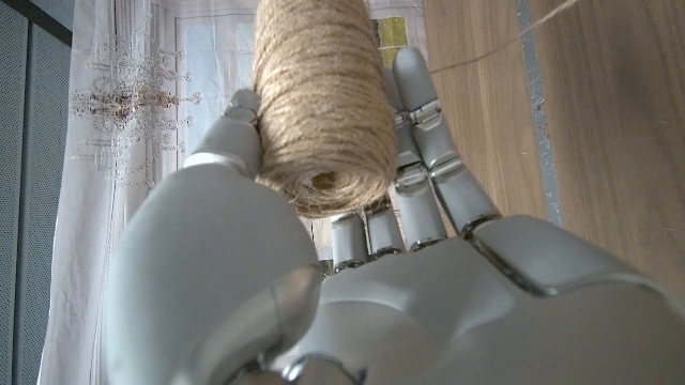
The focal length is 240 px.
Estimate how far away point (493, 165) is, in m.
0.390
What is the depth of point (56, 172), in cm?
104.9
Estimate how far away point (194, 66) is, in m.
0.554
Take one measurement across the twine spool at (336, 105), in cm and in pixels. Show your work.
True size: about 5.0 cm
Edge pixels: (261, 110), (388, 103)
Size in pixels = sqrt((388 - 261)^2 + (110 - 103)^2) = 127 px
